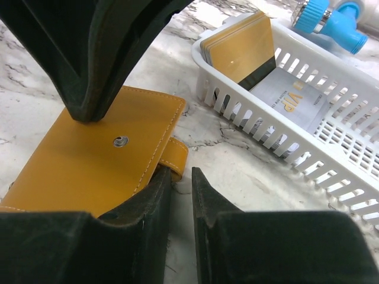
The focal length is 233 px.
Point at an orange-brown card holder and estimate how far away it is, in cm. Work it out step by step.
Location: (89, 171)
Edge pixels: (9, 190), (174, 127)
Size in pixels = sqrt((174 - 9)**2 + (190 - 127)**2) = 177 px
Actual size ~ 9.1 cm
Distance = focal length * actual size / size in pixels = 233 * 9.1 / 177 = 12.0 cm
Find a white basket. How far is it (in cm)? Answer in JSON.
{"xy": [266, 136], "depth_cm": 17.3}
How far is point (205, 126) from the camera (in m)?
0.18
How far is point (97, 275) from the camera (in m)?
0.04
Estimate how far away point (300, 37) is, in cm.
20.3
